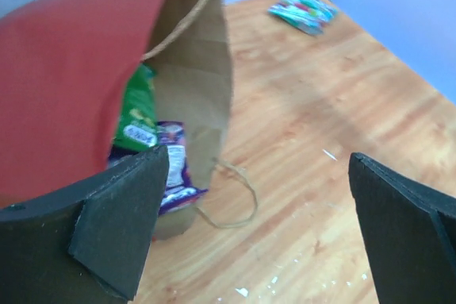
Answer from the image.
Q1. To push the green packet at (x=136, y=132) off the farther of the photo's left and right edges, which side of it do I poke, left or right?
[a] left [b] right
A1. a

Q2. If I nudge the green packet at (x=136, y=132) horizontally to decrease its separation from the gripper, does it move right or left?
[a] right [b] left
A2. a

